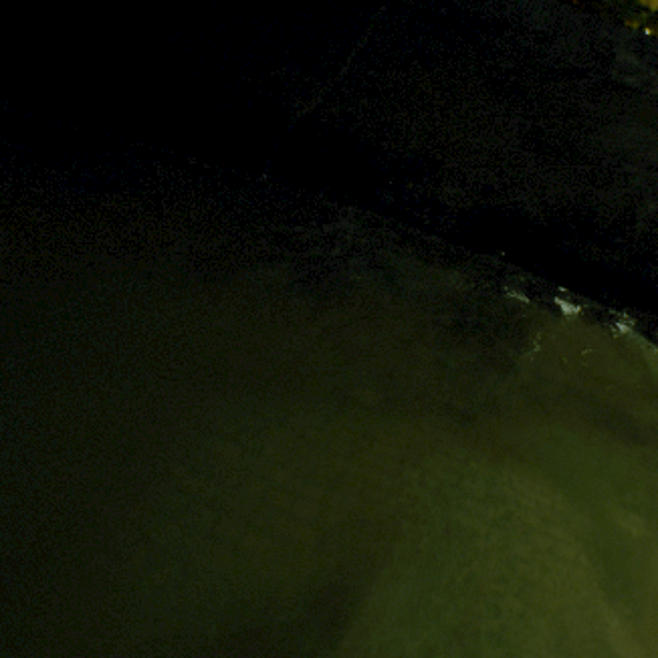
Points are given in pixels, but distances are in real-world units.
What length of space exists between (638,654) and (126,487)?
0.66 m

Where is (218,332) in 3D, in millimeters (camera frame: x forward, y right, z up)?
(1171, -178, 4)

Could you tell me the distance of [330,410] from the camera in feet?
3.50

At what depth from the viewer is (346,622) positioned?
78 cm

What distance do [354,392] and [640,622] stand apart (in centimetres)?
53

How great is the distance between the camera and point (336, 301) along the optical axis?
4.43 ft

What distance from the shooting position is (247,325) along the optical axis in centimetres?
121

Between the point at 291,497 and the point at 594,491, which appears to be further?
the point at 594,491

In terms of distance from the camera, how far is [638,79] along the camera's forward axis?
258 centimetres

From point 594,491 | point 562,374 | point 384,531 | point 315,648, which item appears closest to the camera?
point 315,648

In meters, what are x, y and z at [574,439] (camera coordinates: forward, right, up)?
(1.16, 0.45, -0.20)

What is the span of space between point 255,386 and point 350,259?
1.78 feet

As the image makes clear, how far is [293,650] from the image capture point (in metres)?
0.75

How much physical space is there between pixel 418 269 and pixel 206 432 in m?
0.77

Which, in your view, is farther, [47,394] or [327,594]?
[47,394]

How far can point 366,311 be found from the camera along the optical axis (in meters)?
1.35

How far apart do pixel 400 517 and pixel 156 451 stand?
333 millimetres

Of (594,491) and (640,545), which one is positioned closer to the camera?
(640,545)

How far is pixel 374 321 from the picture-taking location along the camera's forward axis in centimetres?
132

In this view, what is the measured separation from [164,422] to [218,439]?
0.25 ft

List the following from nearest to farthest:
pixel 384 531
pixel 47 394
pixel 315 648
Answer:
pixel 315 648, pixel 384 531, pixel 47 394

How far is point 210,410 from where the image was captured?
1.01 metres

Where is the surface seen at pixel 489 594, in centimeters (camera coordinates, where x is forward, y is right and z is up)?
(85, 21, -33)
